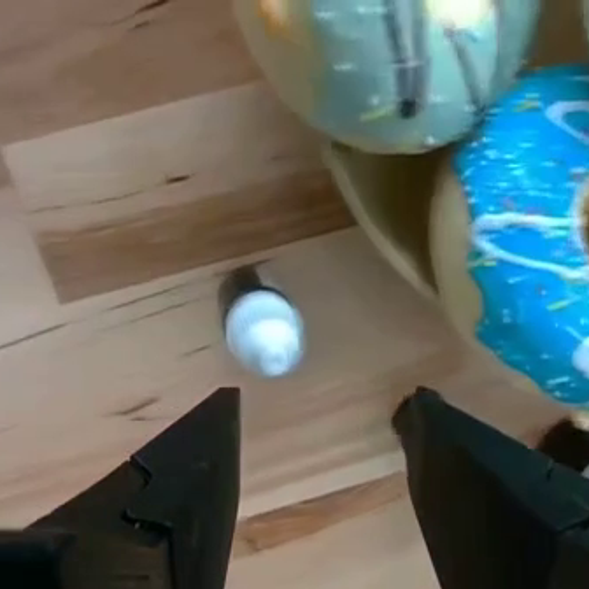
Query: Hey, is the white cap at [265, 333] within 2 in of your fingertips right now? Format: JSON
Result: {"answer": true}
